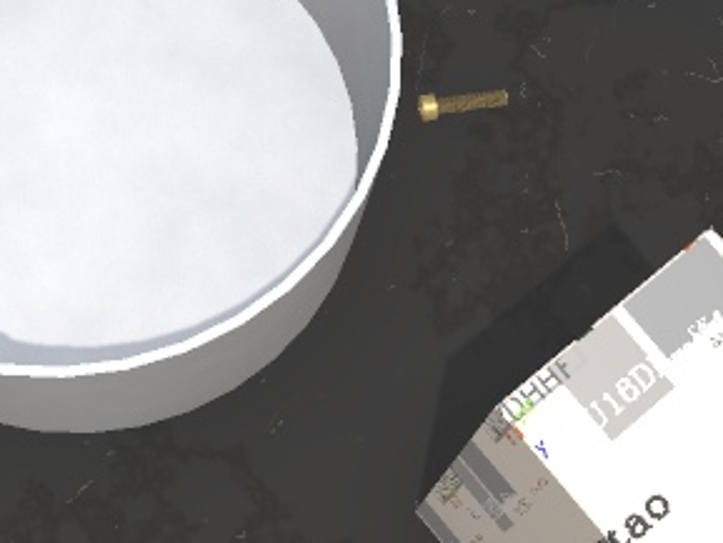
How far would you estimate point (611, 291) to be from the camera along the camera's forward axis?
69.9 centimetres

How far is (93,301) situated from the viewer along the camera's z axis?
26.84 inches

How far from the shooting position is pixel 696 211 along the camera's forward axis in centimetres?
70.8

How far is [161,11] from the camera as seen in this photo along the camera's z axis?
0.708 meters

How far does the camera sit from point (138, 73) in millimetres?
702

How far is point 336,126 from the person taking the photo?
2.305 ft

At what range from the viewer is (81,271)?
26.92 inches
